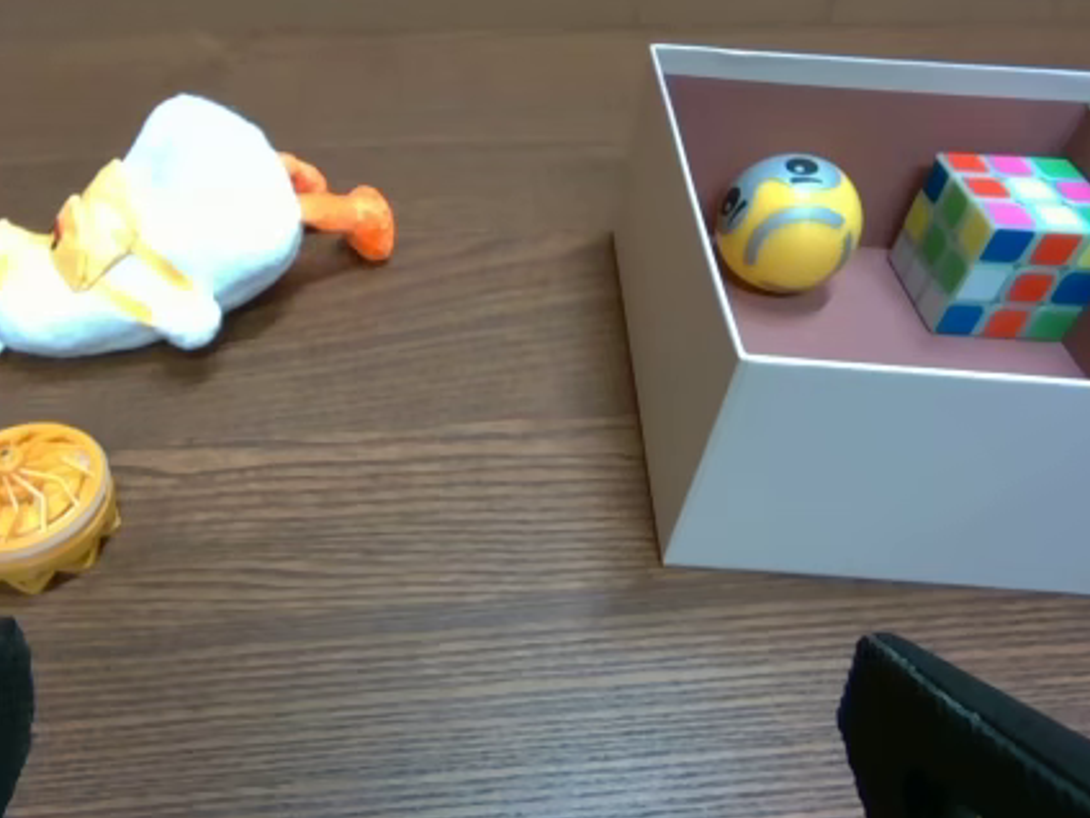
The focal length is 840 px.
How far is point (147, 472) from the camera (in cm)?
28.9
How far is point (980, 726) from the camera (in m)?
0.072
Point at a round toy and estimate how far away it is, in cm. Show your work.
Location: (790, 209)
Edges: (737, 275), (841, 171)
Span in pixels = sqrt((841 - 737)**2 + (275 - 171)**2) = 147 px
Real span ~ 5.7 cm
Distance from the camera = focal length * real span / span in pixels = 840 * 5.7 / 147 = 32.6 cm
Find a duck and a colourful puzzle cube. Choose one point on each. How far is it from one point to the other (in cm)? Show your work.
Duck: pixel (168, 245), depth ~ 30.2 cm
Colourful puzzle cube: pixel (1014, 237), depth ~ 32.1 cm
Difference in the image plane ~ 32.1 cm
Depth difference = 32.1 - 30.2 = 1.9 cm
Distance = sqrt(difference in the image plane**2 + depth difference**2) = sqrt(32.1**2 + 1.9**2) = 32.2 cm
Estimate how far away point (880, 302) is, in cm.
37.0
